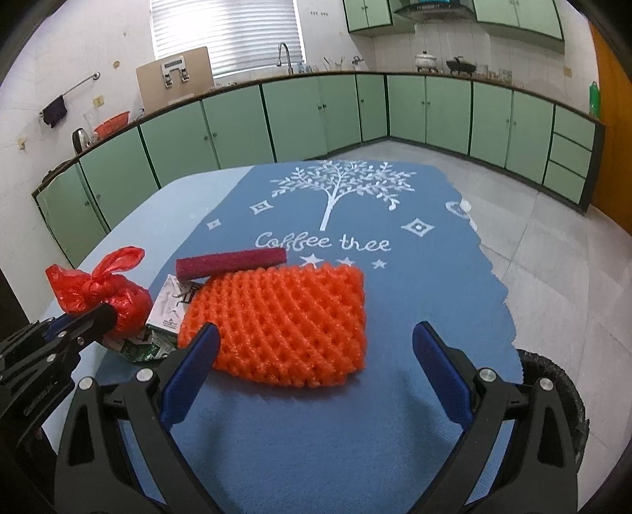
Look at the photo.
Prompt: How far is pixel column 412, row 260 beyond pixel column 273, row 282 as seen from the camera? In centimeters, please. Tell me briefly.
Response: Roughly 5.4 cm.

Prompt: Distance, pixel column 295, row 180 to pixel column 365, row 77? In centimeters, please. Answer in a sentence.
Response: It comes to 214.7 cm.

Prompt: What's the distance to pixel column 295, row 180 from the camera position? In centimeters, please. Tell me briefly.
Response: 34.8 cm from the camera.

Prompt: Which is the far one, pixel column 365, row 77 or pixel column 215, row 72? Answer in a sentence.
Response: Pixel column 365, row 77 lies farther out.

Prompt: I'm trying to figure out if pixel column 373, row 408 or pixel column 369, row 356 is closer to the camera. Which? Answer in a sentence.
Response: Pixel column 373, row 408 sits closer.

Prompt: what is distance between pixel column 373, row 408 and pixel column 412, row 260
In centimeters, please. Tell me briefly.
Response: Just about 12.4 cm.

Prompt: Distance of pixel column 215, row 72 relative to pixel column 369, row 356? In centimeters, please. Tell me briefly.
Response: About 226.3 cm.

